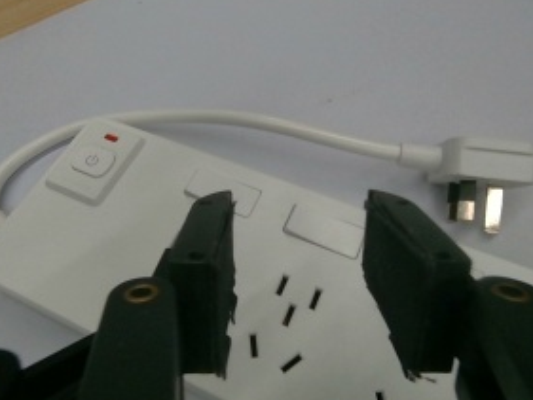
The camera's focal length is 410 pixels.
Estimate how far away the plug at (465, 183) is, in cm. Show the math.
Real size: about 3.4 cm
Endpoints: (462, 220), (469, 139)
Size in the image = sqrt((469 - 462)^2 + (220 - 139)^2) = 81 px
Distance from the camera = focal length * real size / size in the image = 410 * 3.4 / 81 = 17.2 cm
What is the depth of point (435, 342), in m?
0.076
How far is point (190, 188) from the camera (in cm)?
16.9
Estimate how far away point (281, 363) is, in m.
0.135
